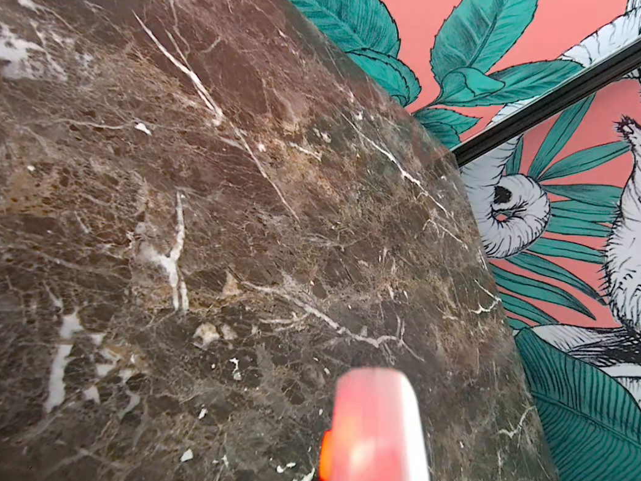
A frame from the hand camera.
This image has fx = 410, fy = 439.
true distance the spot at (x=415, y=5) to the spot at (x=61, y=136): 509 mm
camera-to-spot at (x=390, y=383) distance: 72 mm
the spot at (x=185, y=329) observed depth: 233 mm
